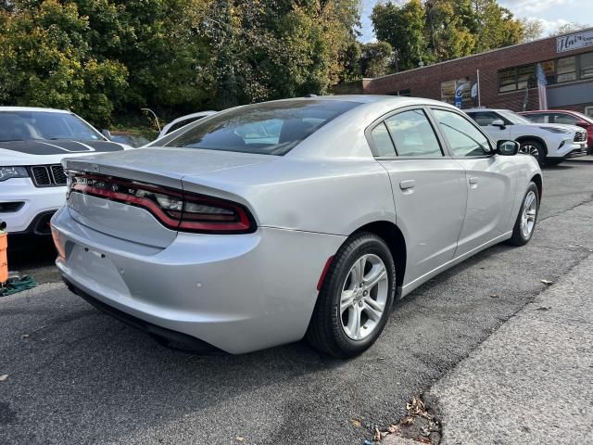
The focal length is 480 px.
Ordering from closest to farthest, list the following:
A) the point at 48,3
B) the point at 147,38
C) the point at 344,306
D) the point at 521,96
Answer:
the point at 344,306 < the point at 48,3 < the point at 147,38 < the point at 521,96

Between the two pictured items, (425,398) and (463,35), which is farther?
(463,35)

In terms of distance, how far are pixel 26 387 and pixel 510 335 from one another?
2.83 meters

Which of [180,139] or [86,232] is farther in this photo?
[180,139]

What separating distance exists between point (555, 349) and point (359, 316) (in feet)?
3.94

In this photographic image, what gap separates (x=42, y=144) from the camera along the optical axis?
5.00 metres

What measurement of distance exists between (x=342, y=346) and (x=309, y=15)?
73.1 ft

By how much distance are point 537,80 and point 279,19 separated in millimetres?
14810

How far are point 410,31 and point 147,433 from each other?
42842mm

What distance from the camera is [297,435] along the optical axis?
213cm

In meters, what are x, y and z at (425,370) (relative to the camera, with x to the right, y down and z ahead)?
(0.72, 0.82, 2.65)

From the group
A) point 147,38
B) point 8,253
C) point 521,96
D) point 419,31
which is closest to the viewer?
point 8,253

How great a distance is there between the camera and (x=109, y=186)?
8.30 feet

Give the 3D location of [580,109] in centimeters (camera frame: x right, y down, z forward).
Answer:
(1481, -587, 2491)

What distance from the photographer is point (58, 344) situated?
298cm

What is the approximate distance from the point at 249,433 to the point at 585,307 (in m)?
2.63

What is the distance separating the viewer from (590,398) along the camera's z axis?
234cm

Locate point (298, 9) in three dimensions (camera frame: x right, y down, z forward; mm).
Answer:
(102, -9380, 21062)

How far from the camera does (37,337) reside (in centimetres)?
308

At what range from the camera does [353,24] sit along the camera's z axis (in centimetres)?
3331

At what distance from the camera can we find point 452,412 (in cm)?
227

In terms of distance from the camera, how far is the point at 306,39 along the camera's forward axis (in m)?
21.7

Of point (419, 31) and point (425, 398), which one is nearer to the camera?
point (425, 398)
